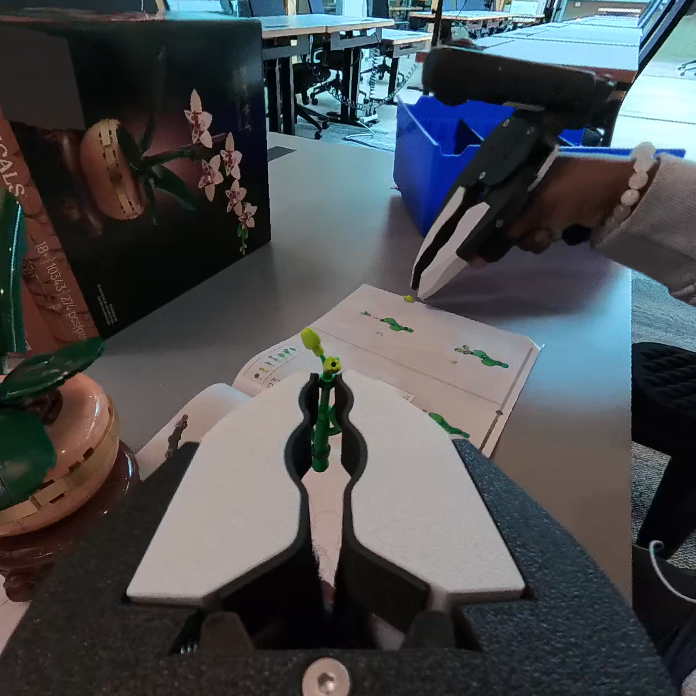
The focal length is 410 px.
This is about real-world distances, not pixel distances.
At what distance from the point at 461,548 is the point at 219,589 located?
0.041 meters

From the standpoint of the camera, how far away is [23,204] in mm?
249

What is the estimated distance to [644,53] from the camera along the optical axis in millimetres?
1781

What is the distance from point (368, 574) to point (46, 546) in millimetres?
175

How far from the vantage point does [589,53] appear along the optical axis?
180.2cm

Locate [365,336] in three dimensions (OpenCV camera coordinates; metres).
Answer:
(0.014, -0.005, 0.351)

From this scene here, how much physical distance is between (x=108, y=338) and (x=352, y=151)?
65.1cm

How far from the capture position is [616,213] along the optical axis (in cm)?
33.2

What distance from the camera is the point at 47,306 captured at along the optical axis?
27.7cm

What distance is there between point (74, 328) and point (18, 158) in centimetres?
11.0

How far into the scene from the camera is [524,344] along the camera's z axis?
0.358 m

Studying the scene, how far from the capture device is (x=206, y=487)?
7.9 cm

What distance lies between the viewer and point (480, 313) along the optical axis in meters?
0.394

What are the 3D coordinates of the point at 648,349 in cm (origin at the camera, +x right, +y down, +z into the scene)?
(30.1, 0.7, 43.0)

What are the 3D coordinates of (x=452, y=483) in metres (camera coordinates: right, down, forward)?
(0.021, 0.028, 0.081)

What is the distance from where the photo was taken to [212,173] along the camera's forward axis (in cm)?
37.7
